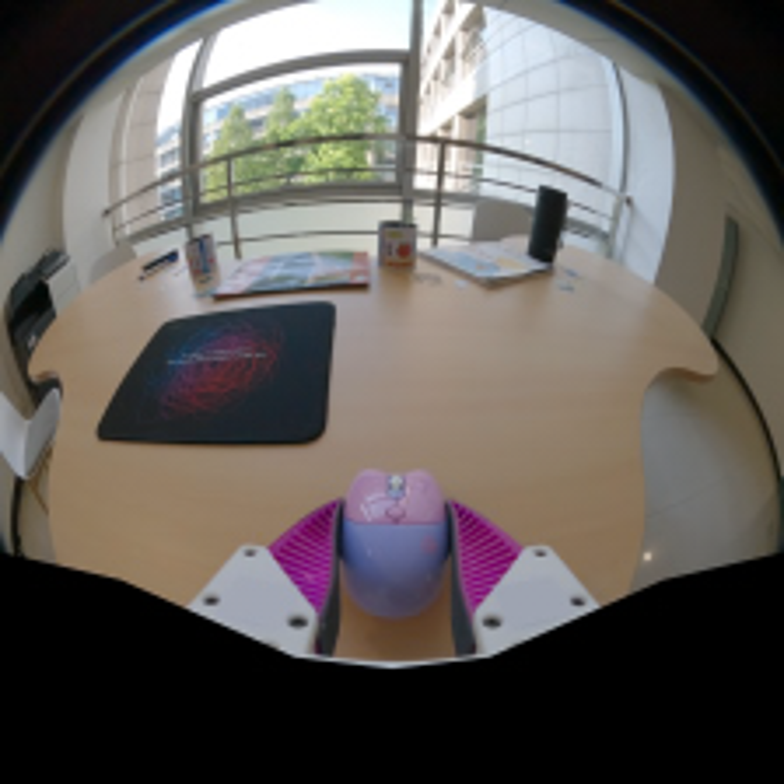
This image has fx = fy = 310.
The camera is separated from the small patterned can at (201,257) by 0.521 m.
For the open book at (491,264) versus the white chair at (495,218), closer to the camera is the open book.
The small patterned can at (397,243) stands 0.083 m high.
